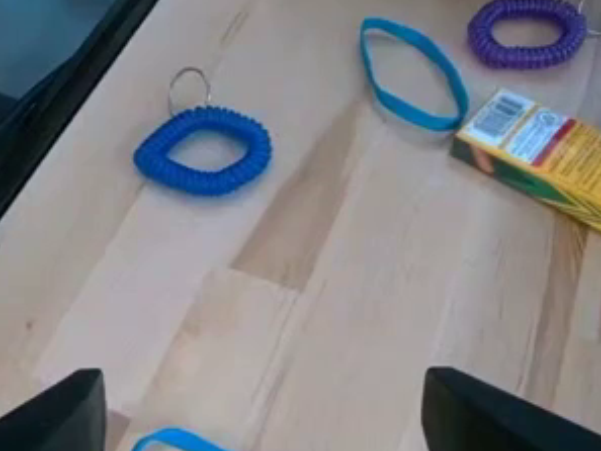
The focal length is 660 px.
What would you say the width of the blue coil seen at (223, 120) is? I need it in centimeters. Number only.
Answer: 5.1
So how far is the purple coil seen at (519, 7) from the blue coil seen at (223, 120)? I need it in centimeters. Number only.
Answer: 15.9
From this vantage point, how far off is the blue coil seen at (223, 120)? I need it in centimeters. Number only.
Answer: 29.1
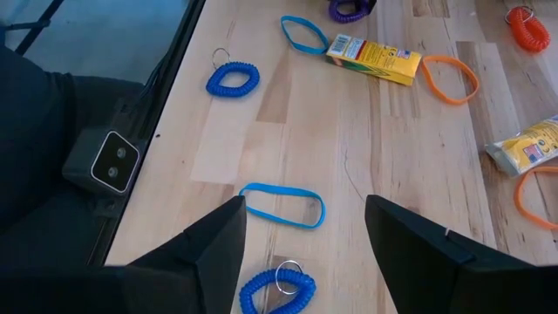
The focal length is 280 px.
So how far is the blue coil seen at (220, 91) from the yellow packet seen at (520, 153)? I need it in centimeters. Number only.
Answer: 28.2
From this vantage point, how far off is the blue coil seen at (220, 91)? I need it in centimeters. Number only.
Answer: 29.9
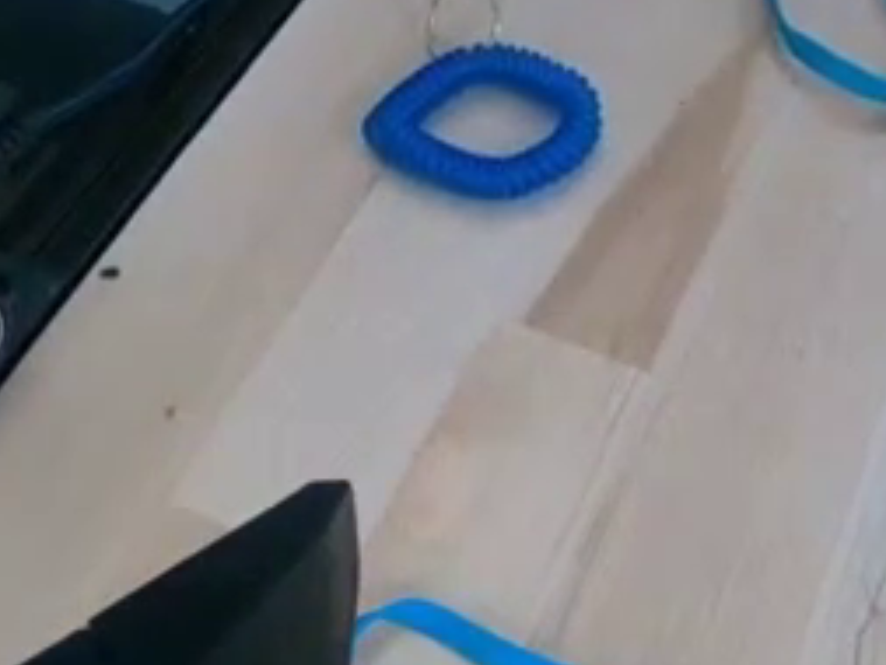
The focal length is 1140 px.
From this vantage point, how far off is the blue coil seen at (506, 68)? I need it in centimeters. Number only.
Answer: 29.3
